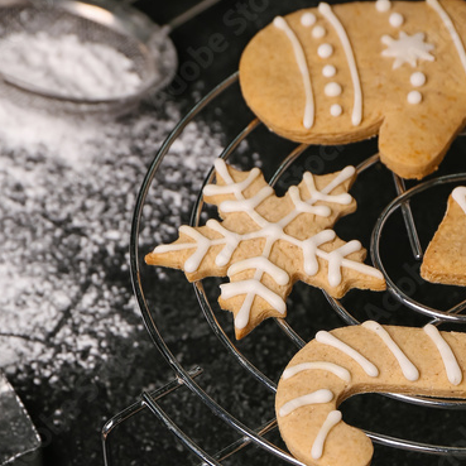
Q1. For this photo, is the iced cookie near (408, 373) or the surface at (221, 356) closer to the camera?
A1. The iced cookie near (408, 373).

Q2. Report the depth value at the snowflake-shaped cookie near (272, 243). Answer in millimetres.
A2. Maybe 508 mm.

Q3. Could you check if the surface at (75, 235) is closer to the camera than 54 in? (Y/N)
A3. Y

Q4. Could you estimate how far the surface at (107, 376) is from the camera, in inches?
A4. About 23.6 in.

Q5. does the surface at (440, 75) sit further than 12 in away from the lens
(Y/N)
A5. Y

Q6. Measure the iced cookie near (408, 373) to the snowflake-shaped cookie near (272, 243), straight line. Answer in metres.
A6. They're about 0.062 m apart.

